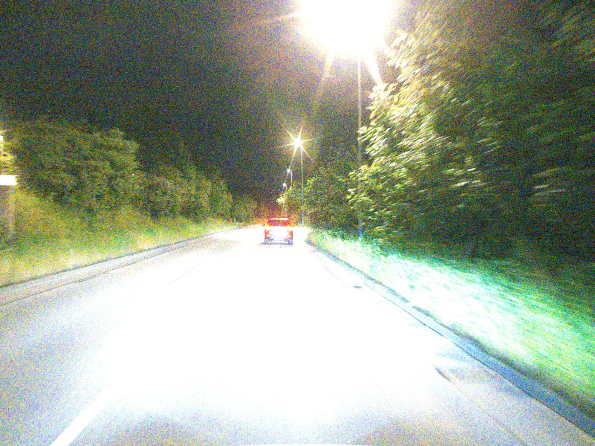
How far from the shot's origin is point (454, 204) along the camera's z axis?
10941mm

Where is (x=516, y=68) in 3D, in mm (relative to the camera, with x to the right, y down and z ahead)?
(3256, -2192, 9152)

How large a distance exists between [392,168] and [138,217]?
2350 centimetres

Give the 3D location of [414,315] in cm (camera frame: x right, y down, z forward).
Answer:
(193, 145, 1011)

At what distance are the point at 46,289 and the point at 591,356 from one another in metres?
11.3

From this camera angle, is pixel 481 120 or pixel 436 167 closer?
pixel 481 120

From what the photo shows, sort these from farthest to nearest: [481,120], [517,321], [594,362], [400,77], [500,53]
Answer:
[400,77] > [481,120] > [500,53] > [517,321] > [594,362]

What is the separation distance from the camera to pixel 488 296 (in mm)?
7580

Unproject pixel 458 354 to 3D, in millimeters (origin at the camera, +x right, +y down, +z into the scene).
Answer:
(1908, 1483, 7270)

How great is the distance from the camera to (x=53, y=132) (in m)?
21.7

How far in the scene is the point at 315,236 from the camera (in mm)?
34685

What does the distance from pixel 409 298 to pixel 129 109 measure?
1518 inches

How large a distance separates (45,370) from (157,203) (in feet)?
102

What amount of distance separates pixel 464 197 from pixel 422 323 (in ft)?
8.79

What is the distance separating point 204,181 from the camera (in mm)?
58839

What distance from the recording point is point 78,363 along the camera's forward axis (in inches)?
255

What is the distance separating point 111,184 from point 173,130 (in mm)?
21807

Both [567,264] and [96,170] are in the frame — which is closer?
[567,264]

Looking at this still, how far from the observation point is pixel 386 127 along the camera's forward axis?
15.1 metres

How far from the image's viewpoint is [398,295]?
37.9ft

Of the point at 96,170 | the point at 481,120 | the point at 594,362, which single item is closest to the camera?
the point at 594,362

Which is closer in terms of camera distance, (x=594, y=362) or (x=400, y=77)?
(x=594, y=362)

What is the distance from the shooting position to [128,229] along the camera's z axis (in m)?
25.1
